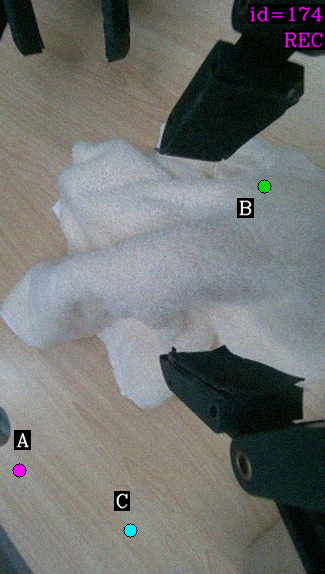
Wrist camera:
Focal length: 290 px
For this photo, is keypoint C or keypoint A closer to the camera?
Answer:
keypoint C
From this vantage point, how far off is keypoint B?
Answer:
190 mm
